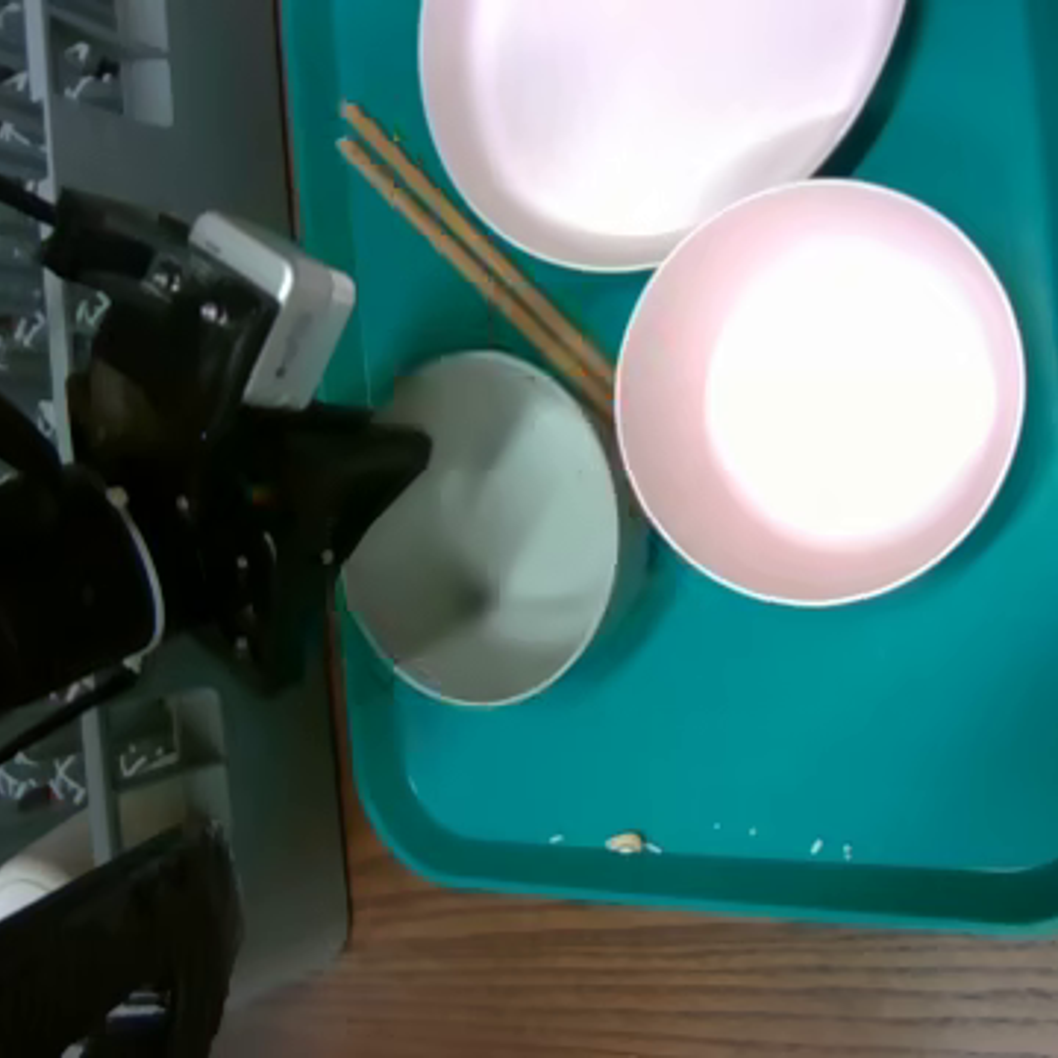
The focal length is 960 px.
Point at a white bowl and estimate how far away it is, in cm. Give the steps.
Position in the image: (824, 342)
Edges: (821, 183), (821, 603)
Apparent span = 603 - 183 = 420 px
Physical span ~ 12.3 cm
Depth = focal length * physical span / apparent span = 960 * 12.3 / 420 = 28.1 cm
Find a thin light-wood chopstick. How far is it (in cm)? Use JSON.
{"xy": [360, 119], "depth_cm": 39.8}
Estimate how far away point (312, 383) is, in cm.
28.1
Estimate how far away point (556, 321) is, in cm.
35.9
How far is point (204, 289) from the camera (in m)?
0.248
